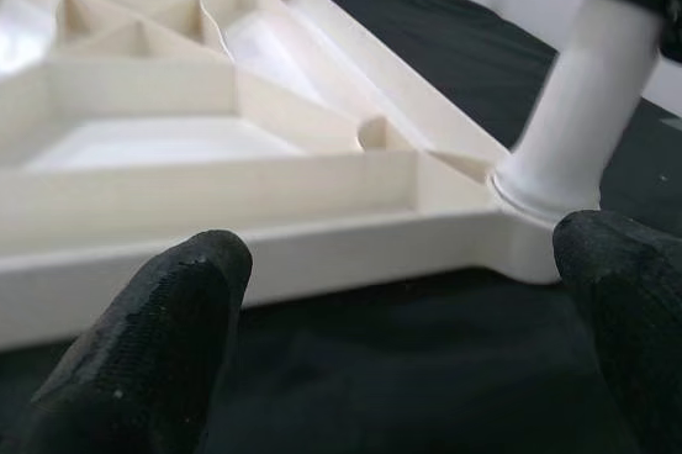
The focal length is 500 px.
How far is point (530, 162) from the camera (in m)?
0.25
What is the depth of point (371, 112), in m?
0.35
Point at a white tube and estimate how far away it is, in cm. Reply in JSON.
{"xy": [551, 177], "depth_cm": 24.9}
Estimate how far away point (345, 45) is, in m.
0.46
